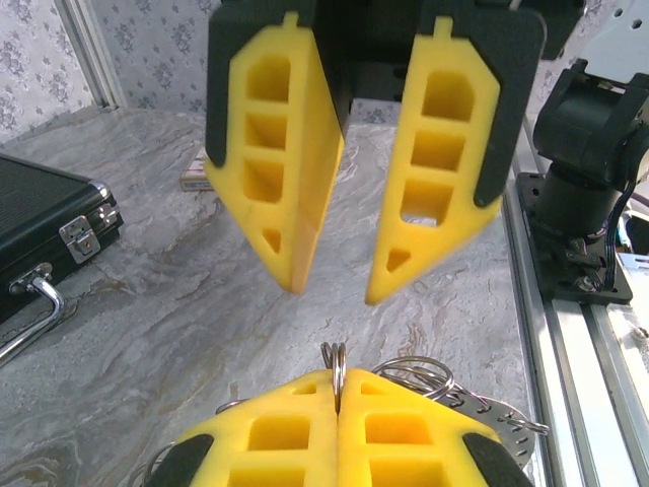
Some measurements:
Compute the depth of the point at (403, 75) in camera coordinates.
12.9 cm.
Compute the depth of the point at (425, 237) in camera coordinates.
9.1 cm.
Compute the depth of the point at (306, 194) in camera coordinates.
10.2 cm.
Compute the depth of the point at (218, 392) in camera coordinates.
27.6 cm.
